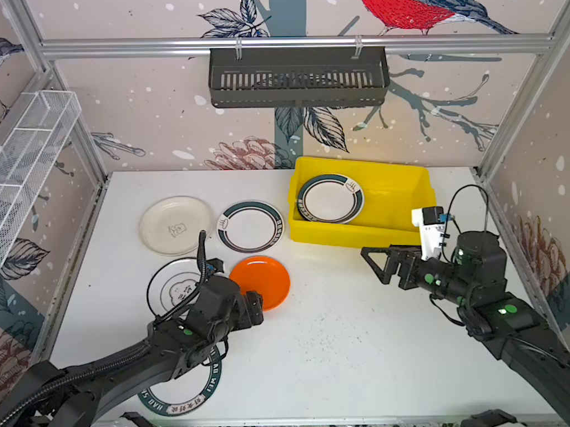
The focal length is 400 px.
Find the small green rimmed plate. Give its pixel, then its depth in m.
(248, 227), 1.110 m
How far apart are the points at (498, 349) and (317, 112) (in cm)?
77.9
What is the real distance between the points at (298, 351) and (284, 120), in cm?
63.6
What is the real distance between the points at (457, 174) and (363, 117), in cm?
35.8
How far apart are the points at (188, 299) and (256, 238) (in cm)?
40.8
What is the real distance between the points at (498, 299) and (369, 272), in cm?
41.5
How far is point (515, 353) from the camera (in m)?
0.54
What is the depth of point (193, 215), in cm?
113.5
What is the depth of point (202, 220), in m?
1.13
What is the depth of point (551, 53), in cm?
97.0
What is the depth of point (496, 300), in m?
0.61
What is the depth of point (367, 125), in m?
1.18
